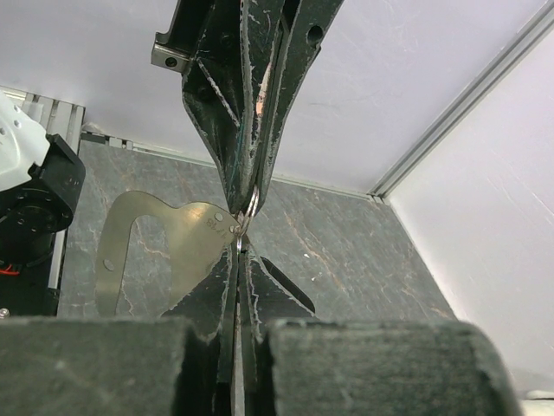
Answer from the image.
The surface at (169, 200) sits 580 mm from the camera.
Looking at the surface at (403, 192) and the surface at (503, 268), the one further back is the surface at (403, 192).
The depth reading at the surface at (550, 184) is 688 mm.
